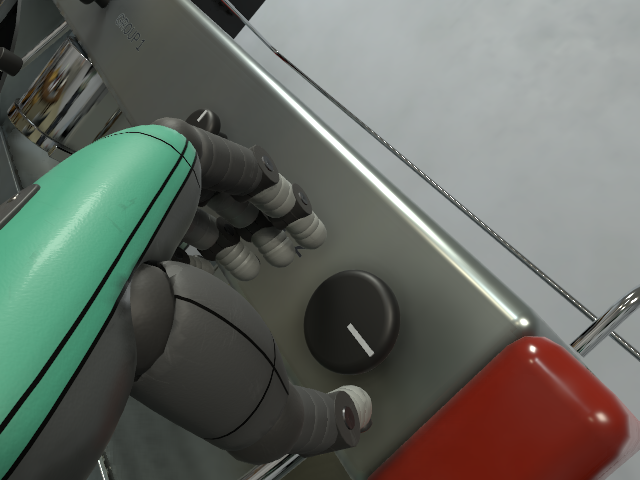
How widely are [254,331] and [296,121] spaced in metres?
0.20

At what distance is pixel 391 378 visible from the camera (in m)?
0.21

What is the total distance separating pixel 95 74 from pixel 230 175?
0.40 m

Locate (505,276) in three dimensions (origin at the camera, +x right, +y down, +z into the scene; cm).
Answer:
(28.6, 5.6, 77.8)

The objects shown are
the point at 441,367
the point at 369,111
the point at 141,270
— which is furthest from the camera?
the point at 369,111

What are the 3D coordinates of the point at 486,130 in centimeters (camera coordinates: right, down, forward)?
(28.8, -19.0, 87.4)

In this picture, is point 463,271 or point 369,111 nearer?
point 463,271

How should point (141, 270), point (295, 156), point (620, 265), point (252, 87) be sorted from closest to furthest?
point (141, 270)
point (295, 156)
point (252, 87)
point (620, 265)

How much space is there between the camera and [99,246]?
0.296 ft

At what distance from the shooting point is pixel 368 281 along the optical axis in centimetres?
20.8

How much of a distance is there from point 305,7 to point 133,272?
128.6 centimetres

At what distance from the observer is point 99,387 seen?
79 mm

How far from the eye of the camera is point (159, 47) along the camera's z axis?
1.325ft

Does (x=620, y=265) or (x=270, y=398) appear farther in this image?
(x=620, y=265)

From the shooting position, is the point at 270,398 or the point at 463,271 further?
the point at 463,271

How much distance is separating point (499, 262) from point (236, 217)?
667 millimetres

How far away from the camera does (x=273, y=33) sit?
1.28 m

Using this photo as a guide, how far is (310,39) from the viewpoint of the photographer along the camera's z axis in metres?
1.20

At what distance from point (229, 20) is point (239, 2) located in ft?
0.13

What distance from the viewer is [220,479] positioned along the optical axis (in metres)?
0.38

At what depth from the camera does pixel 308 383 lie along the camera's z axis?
0.23 metres

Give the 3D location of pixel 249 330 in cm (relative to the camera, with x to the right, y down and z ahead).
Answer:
(-1.5, 1.9, 10.6)
